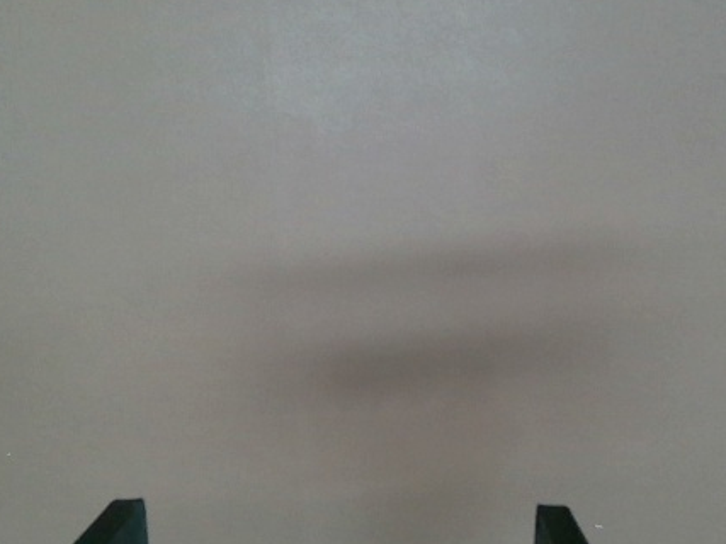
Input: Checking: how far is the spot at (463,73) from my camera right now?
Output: 21.1 in from the camera.
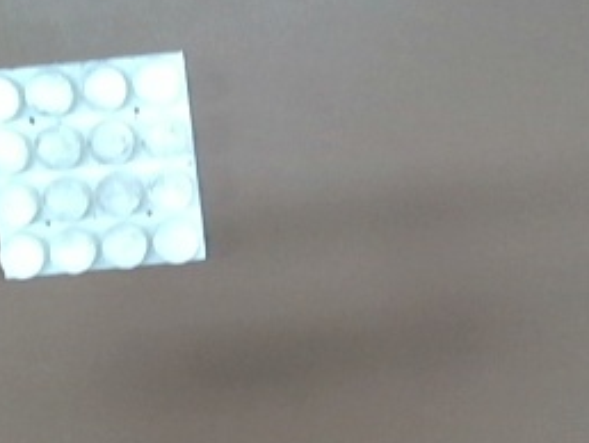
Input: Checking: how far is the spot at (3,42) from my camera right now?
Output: 21.0 in from the camera.
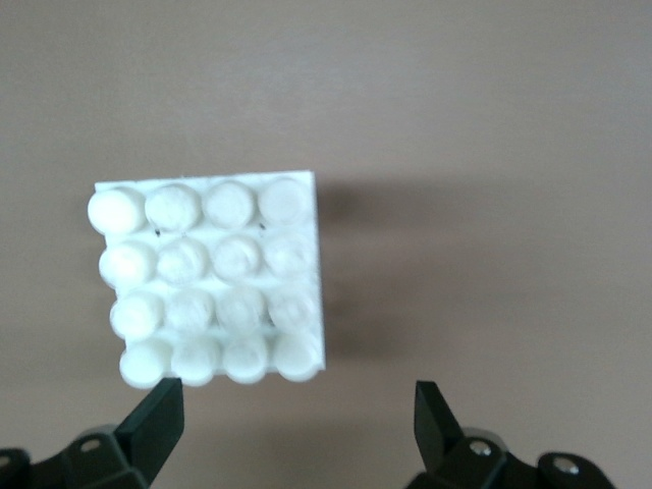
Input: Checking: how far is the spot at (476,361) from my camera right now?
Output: 10.3 in from the camera.
